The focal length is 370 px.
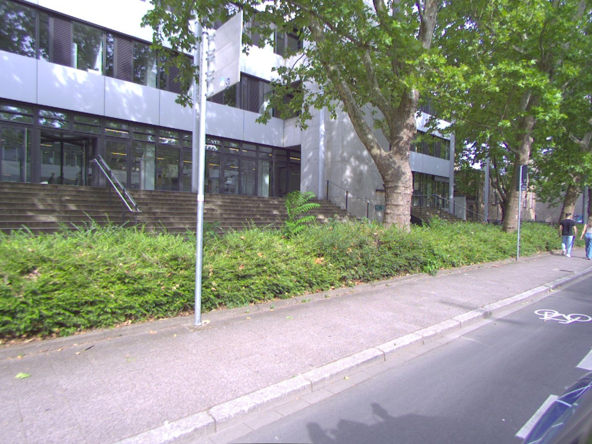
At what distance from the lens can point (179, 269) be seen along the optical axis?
4.94 m

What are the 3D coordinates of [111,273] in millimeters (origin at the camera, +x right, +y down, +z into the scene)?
(-2246, 609, 4341)

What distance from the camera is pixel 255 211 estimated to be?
1468 centimetres

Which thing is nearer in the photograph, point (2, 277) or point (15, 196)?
point (2, 277)

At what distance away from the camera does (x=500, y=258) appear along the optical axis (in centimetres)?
1232

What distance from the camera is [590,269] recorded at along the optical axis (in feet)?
38.2

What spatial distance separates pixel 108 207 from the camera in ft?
35.4

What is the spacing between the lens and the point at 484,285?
805 cm

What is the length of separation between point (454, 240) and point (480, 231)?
8.74 feet

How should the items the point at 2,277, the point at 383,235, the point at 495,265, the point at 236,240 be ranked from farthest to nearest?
the point at 495,265
the point at 383,235
the point at 236,240
the point at 2,277

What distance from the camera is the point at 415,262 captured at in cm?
851

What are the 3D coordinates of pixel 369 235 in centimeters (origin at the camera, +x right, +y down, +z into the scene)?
(157, 28, 803)

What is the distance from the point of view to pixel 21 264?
3784 millimetres

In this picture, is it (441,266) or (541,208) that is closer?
(441,266)

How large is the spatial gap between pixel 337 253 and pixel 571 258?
11.8 meters

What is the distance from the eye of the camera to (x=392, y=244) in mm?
7898

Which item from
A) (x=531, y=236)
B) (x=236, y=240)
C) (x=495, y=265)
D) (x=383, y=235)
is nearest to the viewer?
(x=236, y=240)

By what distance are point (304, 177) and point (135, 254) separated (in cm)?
1705

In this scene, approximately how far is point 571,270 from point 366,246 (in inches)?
300

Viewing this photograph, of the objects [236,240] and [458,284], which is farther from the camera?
[458,284]

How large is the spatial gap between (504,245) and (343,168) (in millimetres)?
9023

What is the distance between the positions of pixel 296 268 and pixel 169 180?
18.7 metres

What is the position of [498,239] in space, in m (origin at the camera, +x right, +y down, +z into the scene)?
(6.97, 0.59, 13.19)
